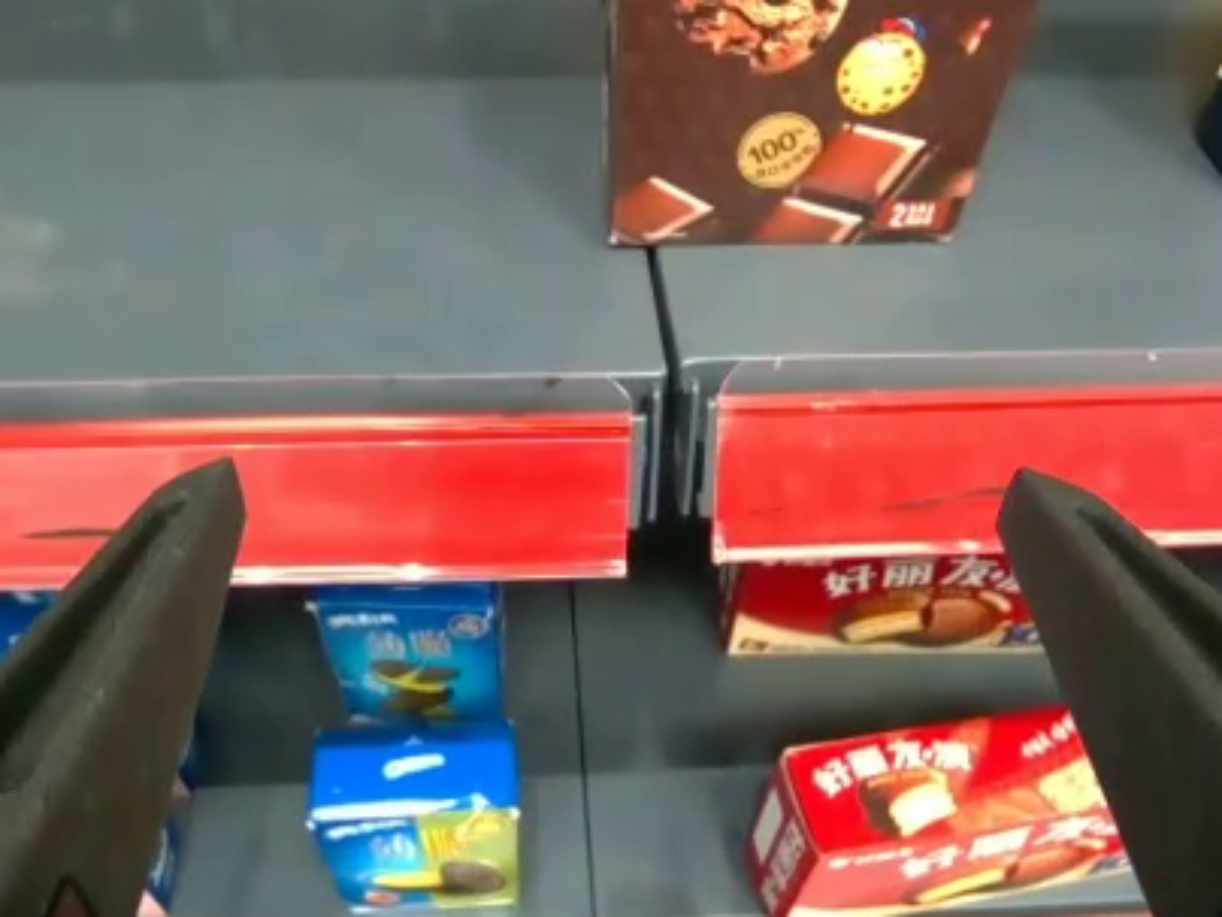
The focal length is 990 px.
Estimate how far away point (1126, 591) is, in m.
0.097
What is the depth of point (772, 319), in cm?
23.7
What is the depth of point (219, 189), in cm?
27.2
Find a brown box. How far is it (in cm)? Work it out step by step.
Pixel: (809, 92)
Edge pixels: (612, 113), (993, 113)
Size in pixels = 993 - 612 = 381 px
Real size ≈ 8.9 cm
Depth = focal length × real size / size in pixels = 990 × 8.9 / 381 = 23.1 cm
